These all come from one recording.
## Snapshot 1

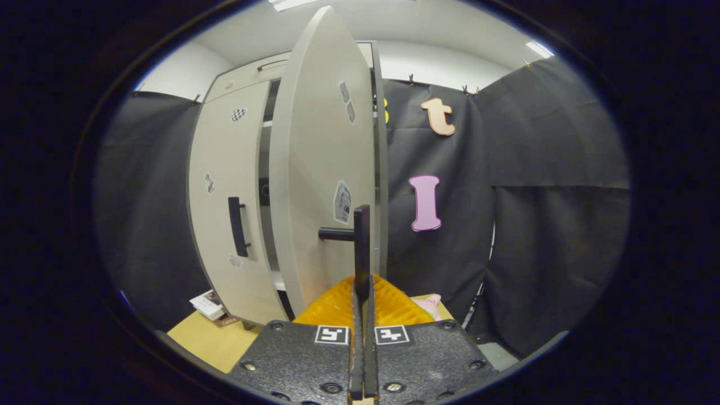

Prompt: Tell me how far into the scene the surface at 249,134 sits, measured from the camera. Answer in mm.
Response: Roughly 329 mm

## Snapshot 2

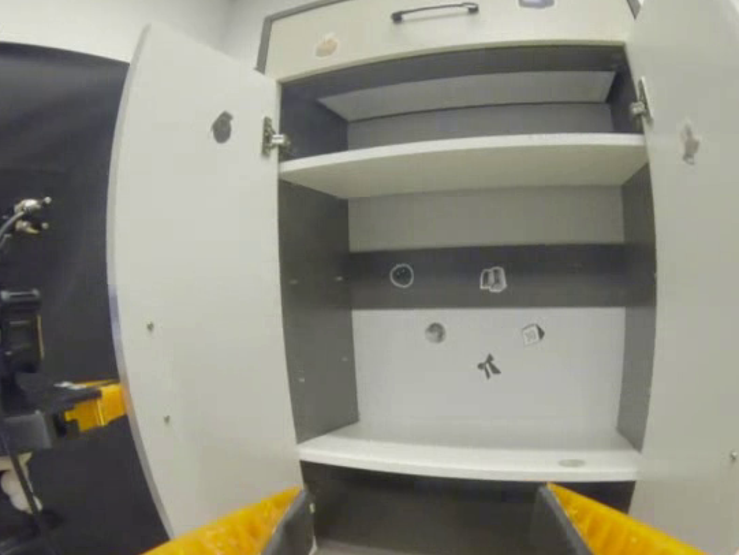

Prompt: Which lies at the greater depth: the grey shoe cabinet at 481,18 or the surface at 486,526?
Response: The surface at 486,526

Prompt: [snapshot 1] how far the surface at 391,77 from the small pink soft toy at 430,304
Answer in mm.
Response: Roughly 1479 mm

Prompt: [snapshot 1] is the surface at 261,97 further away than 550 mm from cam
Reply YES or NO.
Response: NO

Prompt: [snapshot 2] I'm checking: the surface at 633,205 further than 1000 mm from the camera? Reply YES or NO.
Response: NO

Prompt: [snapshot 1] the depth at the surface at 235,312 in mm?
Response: Roughly 412 mm

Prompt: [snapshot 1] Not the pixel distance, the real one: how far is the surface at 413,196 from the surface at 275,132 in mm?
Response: Roughly 889 mm

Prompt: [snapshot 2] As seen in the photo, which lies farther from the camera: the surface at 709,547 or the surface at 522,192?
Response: The surface at 522,192

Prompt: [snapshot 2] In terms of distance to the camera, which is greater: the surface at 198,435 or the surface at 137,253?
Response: The surface at 198,435

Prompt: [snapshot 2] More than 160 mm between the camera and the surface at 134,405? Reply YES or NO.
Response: YES

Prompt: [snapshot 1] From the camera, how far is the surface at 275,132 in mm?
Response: Roughly 89 mm

